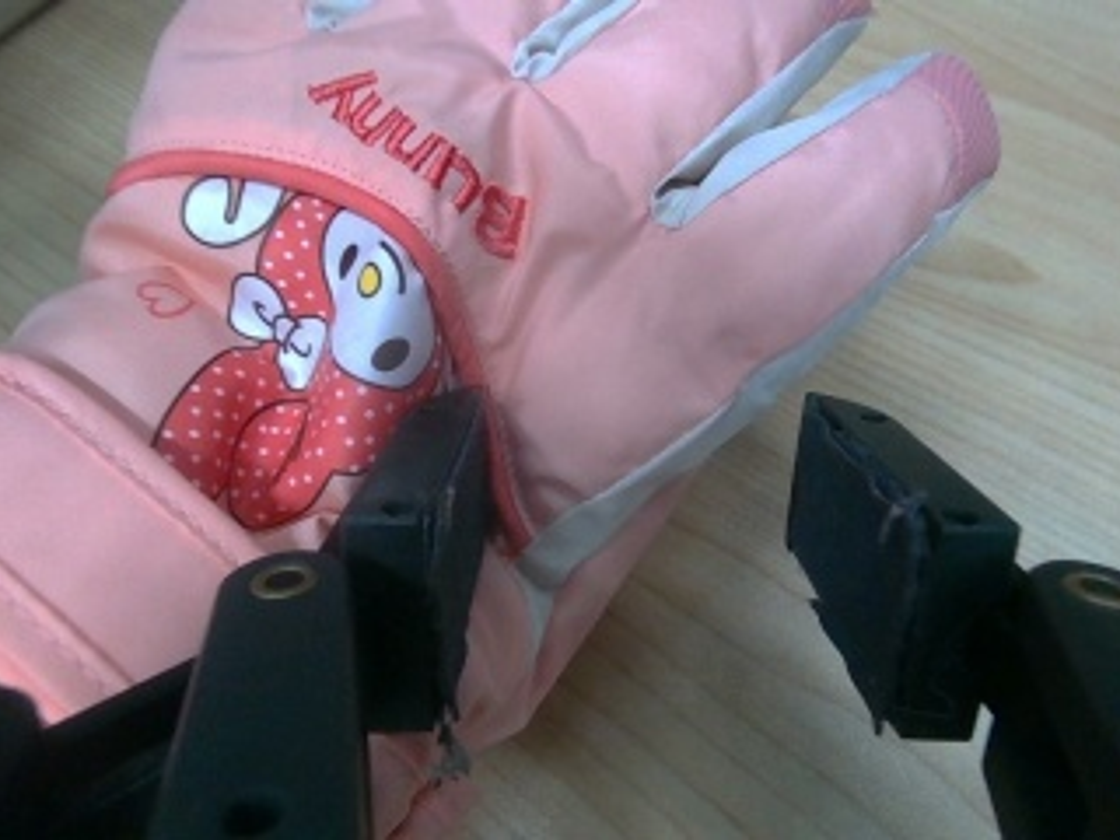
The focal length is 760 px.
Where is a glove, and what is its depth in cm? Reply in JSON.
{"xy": [502, 197], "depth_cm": 9.1}
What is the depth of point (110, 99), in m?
0.212
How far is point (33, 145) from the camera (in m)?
0.206
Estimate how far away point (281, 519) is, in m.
0.079
